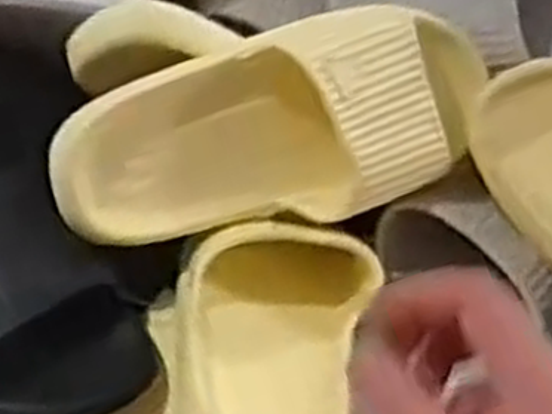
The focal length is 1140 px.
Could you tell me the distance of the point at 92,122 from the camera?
610mm

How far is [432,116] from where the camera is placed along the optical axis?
2.162 feet

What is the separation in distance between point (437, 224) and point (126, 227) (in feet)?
0.59

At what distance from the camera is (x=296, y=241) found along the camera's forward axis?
63.9 cm

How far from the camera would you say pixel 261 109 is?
24.52 inches

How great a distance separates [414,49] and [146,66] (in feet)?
0.50

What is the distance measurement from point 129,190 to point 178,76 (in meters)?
0.07

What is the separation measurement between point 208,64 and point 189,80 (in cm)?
1.5

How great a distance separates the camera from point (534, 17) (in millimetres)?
738

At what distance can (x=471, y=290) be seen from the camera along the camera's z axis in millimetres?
443

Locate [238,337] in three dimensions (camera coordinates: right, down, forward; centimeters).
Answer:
(-2.0, 6.9, 60.7)

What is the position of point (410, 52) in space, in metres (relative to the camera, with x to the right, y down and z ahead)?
(0.076, -0.088, 0.651)

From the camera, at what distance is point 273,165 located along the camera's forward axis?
0.63m

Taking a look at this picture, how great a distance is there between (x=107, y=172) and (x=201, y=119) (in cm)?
5.9

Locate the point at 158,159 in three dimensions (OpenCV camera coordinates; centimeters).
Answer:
(-6.6, -2.6, 62.8)

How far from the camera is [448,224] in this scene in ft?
2.17

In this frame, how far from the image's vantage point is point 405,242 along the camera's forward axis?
0.68 m
